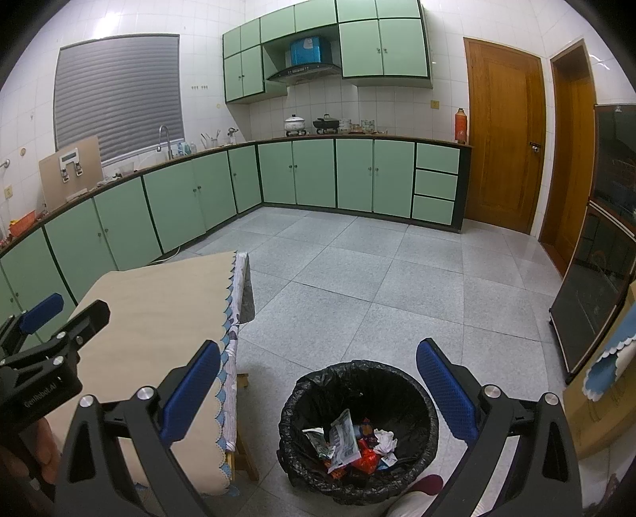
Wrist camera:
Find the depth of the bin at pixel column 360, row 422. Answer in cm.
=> 56.3 cm
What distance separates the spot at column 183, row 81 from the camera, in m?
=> 1.750 m
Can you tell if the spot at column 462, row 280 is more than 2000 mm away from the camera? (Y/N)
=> N
